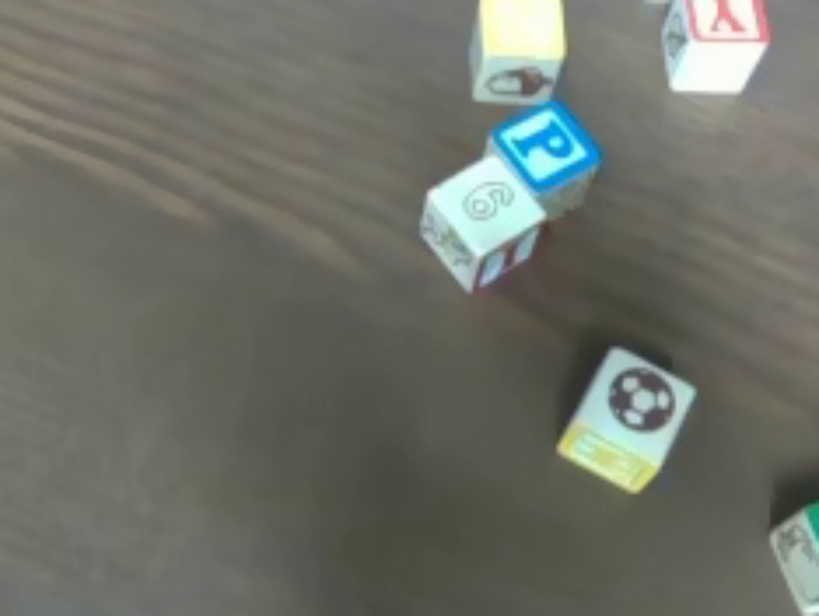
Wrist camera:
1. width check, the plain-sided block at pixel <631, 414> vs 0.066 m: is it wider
No
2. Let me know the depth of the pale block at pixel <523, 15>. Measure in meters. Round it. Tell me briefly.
Maybe 0.42 m.
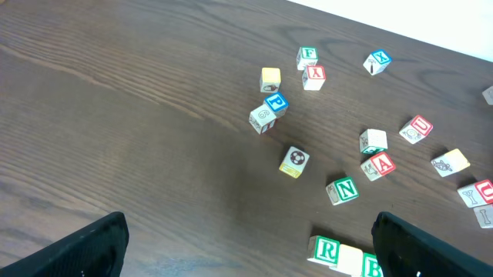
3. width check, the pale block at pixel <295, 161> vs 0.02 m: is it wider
Yes
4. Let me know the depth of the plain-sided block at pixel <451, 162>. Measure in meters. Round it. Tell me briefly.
Maybe 0.38 m.
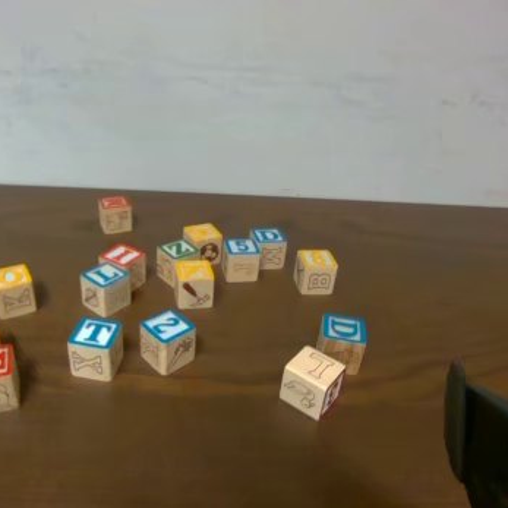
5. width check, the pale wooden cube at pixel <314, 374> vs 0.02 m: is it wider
Yes
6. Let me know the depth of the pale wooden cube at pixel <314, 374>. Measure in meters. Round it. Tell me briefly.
Maybe 0.30 m.
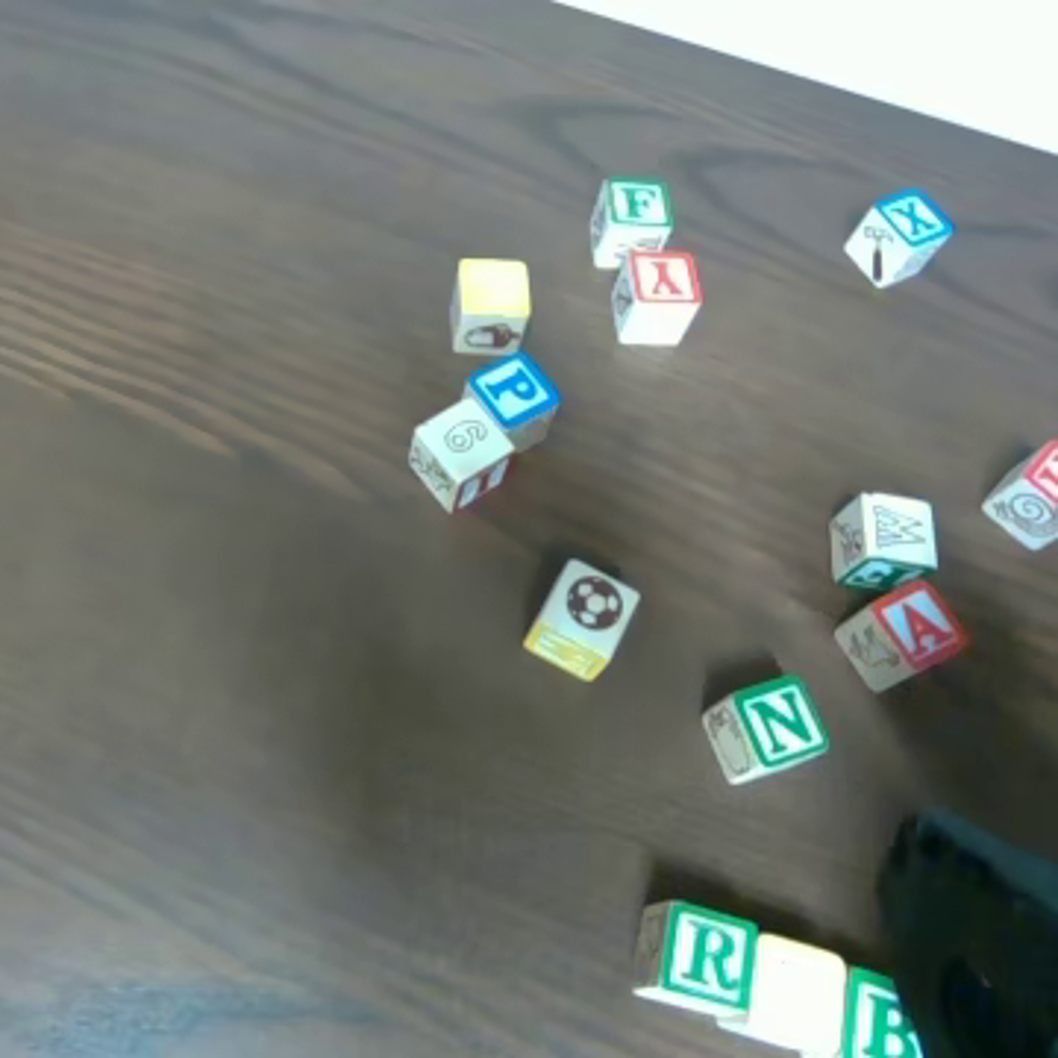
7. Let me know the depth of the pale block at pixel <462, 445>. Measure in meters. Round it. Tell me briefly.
Maybe 0.38 m.
